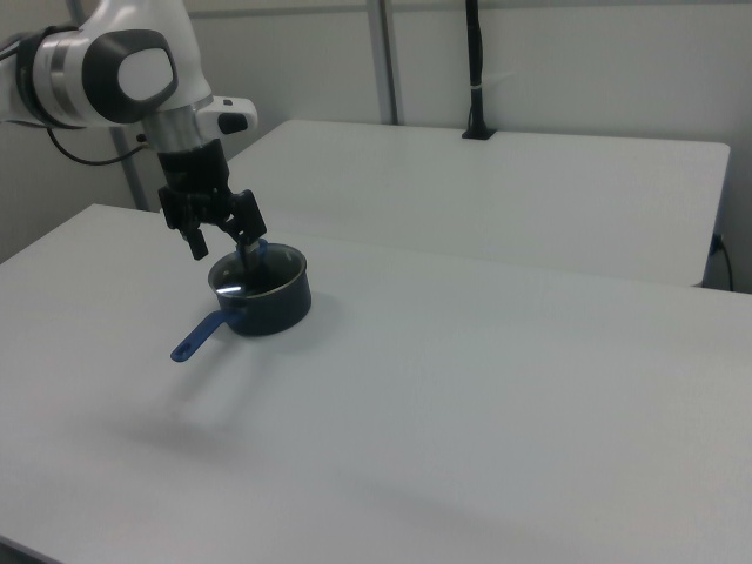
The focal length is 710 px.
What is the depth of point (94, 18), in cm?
71.8
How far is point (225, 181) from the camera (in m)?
0.861
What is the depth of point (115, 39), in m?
0.698
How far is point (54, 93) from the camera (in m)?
0.707
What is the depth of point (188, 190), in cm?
84.4
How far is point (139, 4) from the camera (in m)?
0.729
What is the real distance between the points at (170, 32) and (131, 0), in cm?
4.9
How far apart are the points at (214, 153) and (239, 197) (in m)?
0.059
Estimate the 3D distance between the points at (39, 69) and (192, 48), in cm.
15.9
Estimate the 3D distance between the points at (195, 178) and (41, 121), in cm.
17.1
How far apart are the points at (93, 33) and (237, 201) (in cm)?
23.6
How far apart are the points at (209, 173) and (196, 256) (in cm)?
14.9
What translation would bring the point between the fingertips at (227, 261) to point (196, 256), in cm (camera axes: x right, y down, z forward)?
-4.3, -0.7, 1.3
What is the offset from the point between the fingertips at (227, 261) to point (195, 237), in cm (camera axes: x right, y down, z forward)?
-4.3, -3.1, 0.7
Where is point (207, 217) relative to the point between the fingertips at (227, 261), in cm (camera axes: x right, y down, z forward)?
-1.5, -5.3, -4.5
